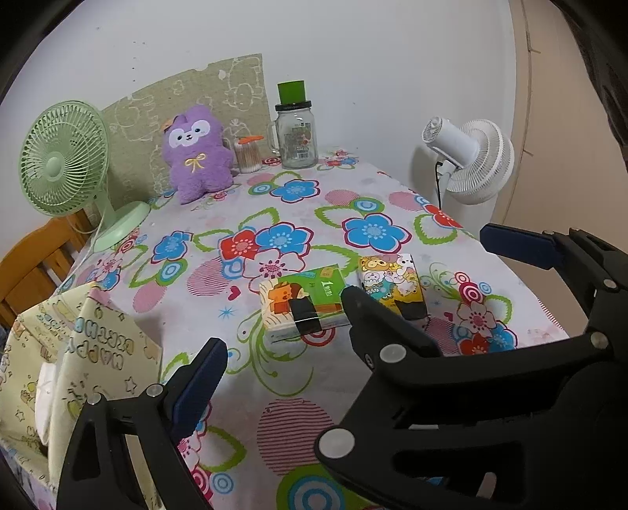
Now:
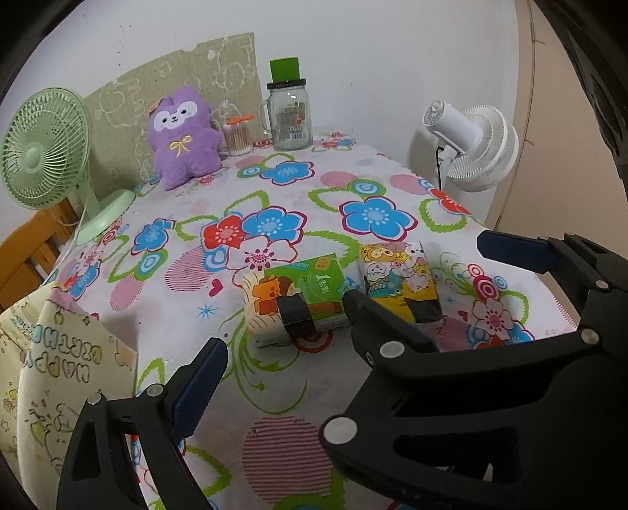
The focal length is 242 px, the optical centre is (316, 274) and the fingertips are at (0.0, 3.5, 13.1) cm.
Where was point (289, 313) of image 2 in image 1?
[299, 312]
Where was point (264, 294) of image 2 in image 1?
[278, 297]
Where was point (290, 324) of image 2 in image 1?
[300, 321]
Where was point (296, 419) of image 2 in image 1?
[304, 400]
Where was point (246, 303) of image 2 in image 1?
[263, 304]
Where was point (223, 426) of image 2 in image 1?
[241, 408]
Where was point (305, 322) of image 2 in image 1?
[313, 320]
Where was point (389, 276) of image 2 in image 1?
[382, 283]
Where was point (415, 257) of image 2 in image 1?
[405, 266]
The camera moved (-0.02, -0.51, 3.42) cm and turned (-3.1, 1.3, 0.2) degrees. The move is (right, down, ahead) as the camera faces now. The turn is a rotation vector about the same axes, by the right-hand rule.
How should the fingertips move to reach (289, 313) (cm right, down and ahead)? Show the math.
In image 1: (299, 312)
Lens distortion: small
With the camera's turn undone = (299, 312) rotated by (3.1, -1.3, -0.2) degrees = (294, 299)
Parallax in y = 299 - 313 = -14 px
Pixels from centre = 299 - 274 = 25 px
Depth = (focal length · move down - pixels from centre · move ahead) / parallax = (242 · (-0.51) - 25 · 3.42) / (-14) = (-123.42 - 85.5) / (-14) = -208.92 / (-14) = 14.9 cm
Right of the camera = (x - centre x) · depth / focal length = (289 - 316) · 14.9 / 242 = -1.7 cm
Down from the camera = (y - centre y) · depth / focal length = (313 - 274) · 14.9 / 242 = 2.4 cm
From the fingertips = (right, down, depth) - fingertips = (-1.7, 2.4, 14.9) - (0.0, 3.5, 13.1) = (-1.7, -1.1, 1.8) cm
If I closed now, would that point be between the fingertips? no
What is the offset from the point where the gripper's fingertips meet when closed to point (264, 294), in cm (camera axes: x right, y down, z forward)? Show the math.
In image 1: (278, 297)
Lens distortion: small
With the camera's turn undone = (278, 297) rotated by (3.1, -1.3, -0.2) degrees = (273, 284)
Parallax in y = 284 - 294 = -10 px
Pixels from centre = 284 - 274 = 10 px
Depth = (focal length · move down - pixels from centre · move ahead) / parallax = (242 · (-0.51) - 10 · 3.42) / (-10) = (-123.42 - 34.2) / (-10) = -157.62 / (-10) = 15.8 cm
Right of the camera = (x - centre x) · depth / focal length = (264 - 316) · 15.8 / 242 = -3.4 cm
Down from the camera = (y - centre y) · depth / focal length = (294 - 274) · 15.8 / 242 = 1.3 cm
From the fingertips = (right, down, depth) - fingertips = (-3.4, 1.3, 15.8) - (0.0, 3.5, 13.1) = (-3.4, -2.2, 2.7) cm
If I closed now, would that point be between the fingertips? no
